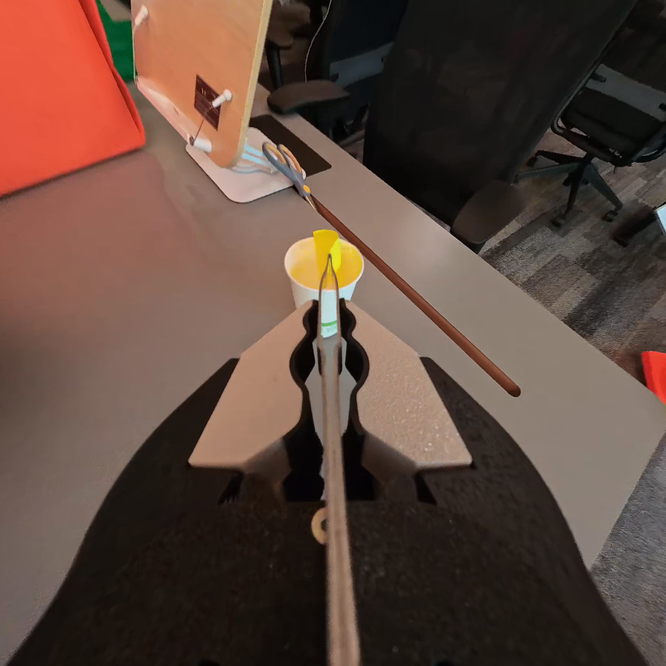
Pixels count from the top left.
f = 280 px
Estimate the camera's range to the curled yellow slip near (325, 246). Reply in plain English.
Around 32.0 cm.
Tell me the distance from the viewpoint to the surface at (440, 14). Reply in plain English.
It's about 64.5 cm away.
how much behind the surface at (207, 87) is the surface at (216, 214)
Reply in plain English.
That's about 11.7 cm.
